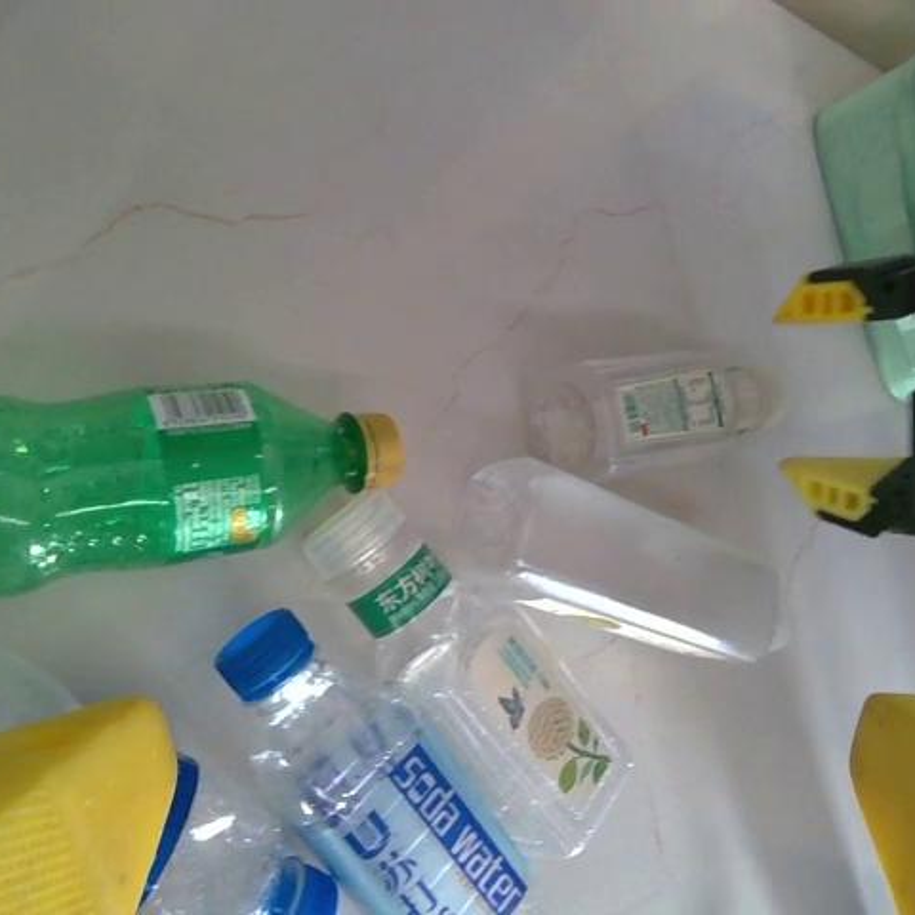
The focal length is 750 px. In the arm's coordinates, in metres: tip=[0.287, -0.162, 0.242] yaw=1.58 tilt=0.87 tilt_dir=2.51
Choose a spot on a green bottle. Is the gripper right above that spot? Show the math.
Green bottle: at (25, 494)
Going straight down, the gripper lands at: (155, 661)
Gap right in the image: about -0.050 m
Gap up in the image: about 0.049 m
Image right, in the arm's axes = (cos(yaw), sin(yaw)) = (cos(1.58), sin(1.58)) = (-0.009, 1.000)
Image up, in the arm's axes = (-sin(yaw), cos(yaw)) = (-1.000, -0.009)
Move = gap right * image right + gap up * image up = -0.050 * (-0.009, 1.000) + 0.049 * (-1.000, -0.009) = (-0.049, -0.050) m
New position = tip + move = (0.287, -0.162) + (-0.049, -0.050) = (0.238, -0.212) m
Distance to move = sqrt((-0.049)^2 + (-0.050)^2) = 0.070 m
Lined up (within 0.02 m)? 0.070 >= 0.02, so no
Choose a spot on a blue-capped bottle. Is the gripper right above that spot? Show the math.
Blue-capped bottle: at (351, 763)
Going straight down, the gripper lands at: (155, 661)
Gap right in the image: about 0.056 m
Gap up in the image: about -0.035 m
Image right, in the arm's axes = (cos(yaw), sin(yaw)) = (cos(1.58), sin(1.58)) = (-0.009, 1.000)
Image up, in the arm's axes = (-sin(yaw), cos(yaw)) = (-1.000, -0.009)
Move = gap right * image right + gap up * image up = 0.056 * (-0.009, 1.000) + (-0.035) * (-1.000, -0.009) = (0.034, 0.056) m
New position = tip + move = (0.287, -0.162) + (0.034, 0.056) = (0.321, -0.106) m
Distance to move = sqrt(0.034^2 + 0.056^2) = 0.066 m
Lined up (within 0.02 m)? 0.066 >= 0.02, so no
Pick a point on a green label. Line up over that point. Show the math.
Green label: at (397, 601)
Going straight down, the gripper lands at: (155, 661)
Gap right in the image: about 0.078 m
Gap up in the image: about 0.021 m
Image right, in the arm's axes = (cos(yaw), sin(yaw)) = (cos(1.58), sin(1.58)) = (-0.009, 1.000)
Image up, in the arm's axes = (-sin(yaw), cos(yaw)) = (-1.000, -0.009)
Move = gap right * image right + gap up * image up = 0.078 * (-0.009, 1.000) + 0.021 * (-1.000, -0.009) = (-0.022, 0.078) m
New position = tip + move = (0.287, -0.162) + (-0.022, 0.078) = (0.265, -0.084) m
Distance to move = sqrt((-0.022)^2 + 0.078^2) = 0.081 m
Lined up to begin with (within 0.02 m)? 0.081 >= 0.02, so no
